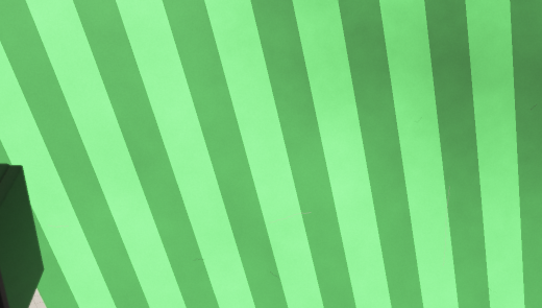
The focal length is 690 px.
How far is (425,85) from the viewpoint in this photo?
33.5cm

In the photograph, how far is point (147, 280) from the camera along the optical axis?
1.284 ft

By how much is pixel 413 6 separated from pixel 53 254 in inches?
9.09

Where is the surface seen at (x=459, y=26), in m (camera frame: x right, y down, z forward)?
(0.088, -0.060, 0.320)

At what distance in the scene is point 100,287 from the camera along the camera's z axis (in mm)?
393

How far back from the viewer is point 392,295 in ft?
1.329

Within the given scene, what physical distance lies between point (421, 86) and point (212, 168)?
0.114 meters

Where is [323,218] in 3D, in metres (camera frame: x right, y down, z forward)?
(0.029, 0.035, 0.374)

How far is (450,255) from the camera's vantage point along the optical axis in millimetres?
391

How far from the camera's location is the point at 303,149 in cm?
35.1

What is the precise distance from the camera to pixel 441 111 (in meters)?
0.343

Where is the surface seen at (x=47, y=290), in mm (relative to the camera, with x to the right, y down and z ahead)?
(-126, 77, 392)

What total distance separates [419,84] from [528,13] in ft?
0.196

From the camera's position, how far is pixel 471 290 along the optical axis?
1.331 ft

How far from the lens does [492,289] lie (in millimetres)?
406
